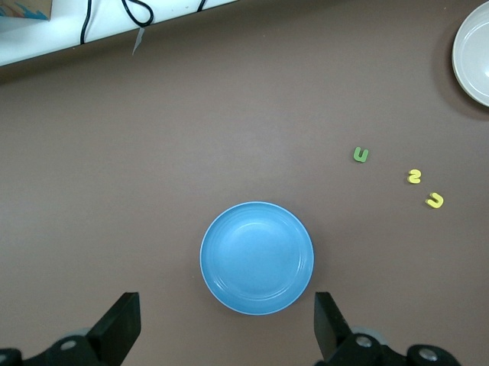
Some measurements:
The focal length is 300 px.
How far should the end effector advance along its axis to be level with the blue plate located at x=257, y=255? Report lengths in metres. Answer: 0.361m
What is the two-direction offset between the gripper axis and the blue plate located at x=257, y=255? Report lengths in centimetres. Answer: right: 2.8cm; down: 9.4cm
